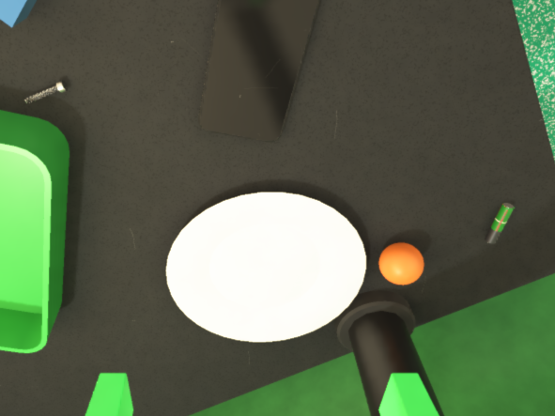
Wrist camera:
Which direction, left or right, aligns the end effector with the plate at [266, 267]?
Right.

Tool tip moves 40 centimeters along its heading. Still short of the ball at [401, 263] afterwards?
No.

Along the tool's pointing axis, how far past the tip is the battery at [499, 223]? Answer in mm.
295 millimeters.

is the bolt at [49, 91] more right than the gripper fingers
No.

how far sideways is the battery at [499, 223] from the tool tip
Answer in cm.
26.5 centimeters right.

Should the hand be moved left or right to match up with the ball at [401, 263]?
Right.

